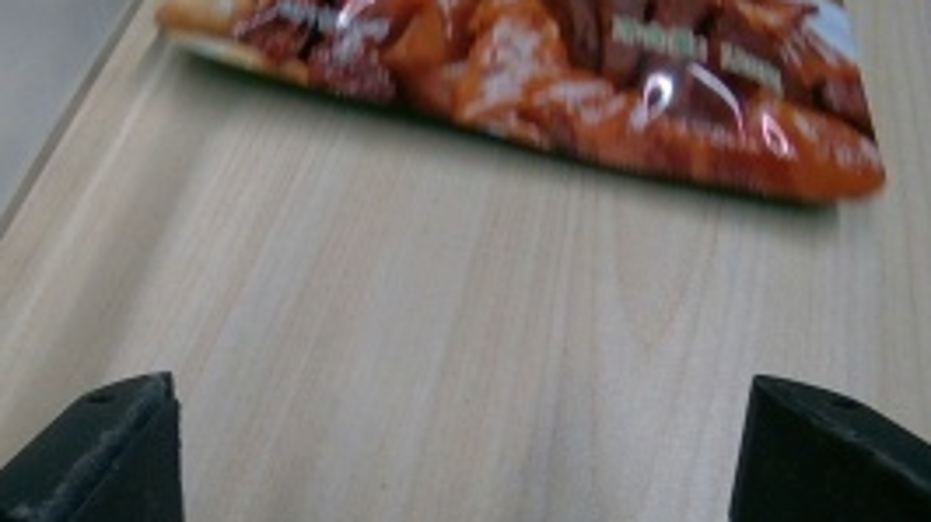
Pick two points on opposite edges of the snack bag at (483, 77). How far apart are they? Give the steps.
Real size ≈ 13.6 cm
Endpoints: (281, 77), (859, 77)
Size in pixels = 859 - 281 = 578 px
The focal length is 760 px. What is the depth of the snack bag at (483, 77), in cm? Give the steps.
Depth = focal length × real size / size in pixels = 760 × 13.6 / 578 = 17.9 cm
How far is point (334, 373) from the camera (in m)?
0.14
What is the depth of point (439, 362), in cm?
14.6
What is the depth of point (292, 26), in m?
0.17
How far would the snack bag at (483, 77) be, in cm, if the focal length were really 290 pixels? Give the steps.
Depth = focal length × real size / size in pixels = 290 × 13.6 / 578 = 6.8 cm
